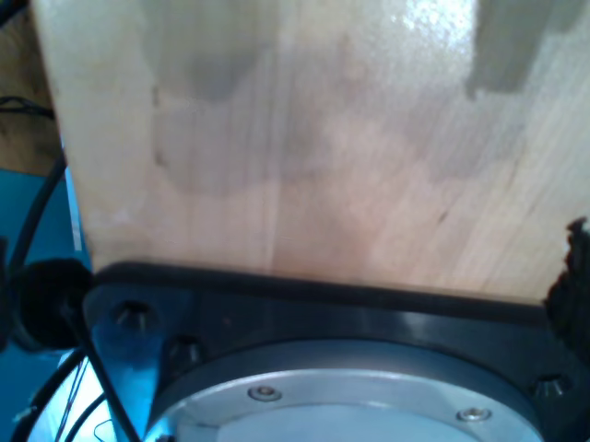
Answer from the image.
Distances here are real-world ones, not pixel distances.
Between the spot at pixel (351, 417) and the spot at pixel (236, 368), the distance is 3 cm.
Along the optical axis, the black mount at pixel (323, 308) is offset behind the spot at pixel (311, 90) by 4 cm.
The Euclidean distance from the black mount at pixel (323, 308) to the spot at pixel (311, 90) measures 6 cm.
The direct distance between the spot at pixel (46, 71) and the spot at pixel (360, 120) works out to 6 cm.
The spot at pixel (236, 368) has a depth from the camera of 14 cm.
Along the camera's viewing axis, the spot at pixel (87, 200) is 12 cm out.
